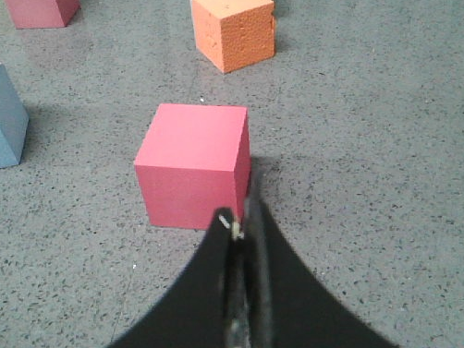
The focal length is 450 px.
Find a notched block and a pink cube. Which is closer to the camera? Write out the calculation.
Notched block: at (233, 18), depth ≈ 41.7 cm
Pink cube: at (192, 163), depth ≈ 27.1 cm
Depths: 27.1 < 41.7
Closer: pink cube
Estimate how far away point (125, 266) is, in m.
0.29
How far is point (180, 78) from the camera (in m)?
0.45
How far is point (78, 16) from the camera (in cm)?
56.6
